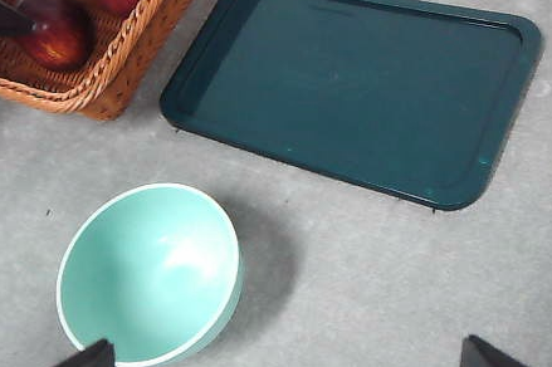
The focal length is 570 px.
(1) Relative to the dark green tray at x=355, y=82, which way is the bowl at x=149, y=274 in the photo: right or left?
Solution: Left.
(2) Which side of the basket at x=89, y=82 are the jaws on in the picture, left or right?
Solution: Right.
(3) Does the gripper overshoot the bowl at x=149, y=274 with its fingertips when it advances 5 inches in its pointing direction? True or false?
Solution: False.
